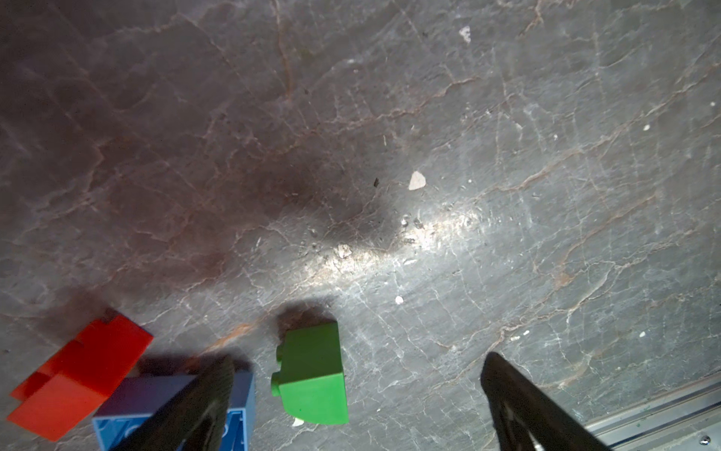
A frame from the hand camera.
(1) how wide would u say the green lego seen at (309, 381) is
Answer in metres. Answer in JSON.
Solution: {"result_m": 0.034}
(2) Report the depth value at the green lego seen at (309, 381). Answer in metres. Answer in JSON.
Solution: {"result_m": 0.112}
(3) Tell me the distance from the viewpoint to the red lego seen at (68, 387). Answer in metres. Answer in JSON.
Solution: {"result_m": 0.096}
